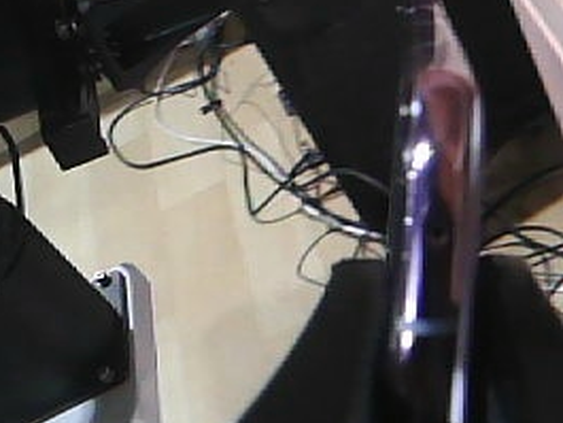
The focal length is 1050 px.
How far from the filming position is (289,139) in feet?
6.228

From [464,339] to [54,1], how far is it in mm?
394

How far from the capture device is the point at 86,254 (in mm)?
1943

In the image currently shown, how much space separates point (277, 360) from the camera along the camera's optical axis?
1.576 m

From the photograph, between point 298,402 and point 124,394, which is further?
point 124,394

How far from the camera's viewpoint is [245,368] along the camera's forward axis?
159.6 centimetres

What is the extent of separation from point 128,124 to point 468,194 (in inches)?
82.31

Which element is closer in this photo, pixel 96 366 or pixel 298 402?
pixel 298 402

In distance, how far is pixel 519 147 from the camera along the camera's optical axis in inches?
63.27

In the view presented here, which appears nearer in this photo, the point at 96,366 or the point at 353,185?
the point at 96,366

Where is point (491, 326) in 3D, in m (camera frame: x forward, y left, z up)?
(0.098, -0.019, -0.011)

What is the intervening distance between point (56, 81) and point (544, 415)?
383 millimetres

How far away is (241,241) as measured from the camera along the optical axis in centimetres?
177.7

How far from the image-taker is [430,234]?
0.102 m

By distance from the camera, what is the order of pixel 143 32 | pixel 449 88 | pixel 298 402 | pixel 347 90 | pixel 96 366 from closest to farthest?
pixel 298 402 < pixel 449 88 < pixel 143 32 < pixel 96 366 < pixel 347 90

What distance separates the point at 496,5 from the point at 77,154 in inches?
43.56

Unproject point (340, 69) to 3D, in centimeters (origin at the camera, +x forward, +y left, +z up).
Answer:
(144.0, -8.0, 19.5)

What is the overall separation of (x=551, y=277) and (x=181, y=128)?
2.909 feet

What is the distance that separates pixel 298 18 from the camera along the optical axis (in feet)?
4.507

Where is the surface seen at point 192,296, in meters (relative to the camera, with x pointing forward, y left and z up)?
(1.747, 0.139, -0.132)

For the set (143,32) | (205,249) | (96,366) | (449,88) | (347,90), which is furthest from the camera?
(205,249)

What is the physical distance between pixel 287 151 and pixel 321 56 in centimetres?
47.3

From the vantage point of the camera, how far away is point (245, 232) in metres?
1.787
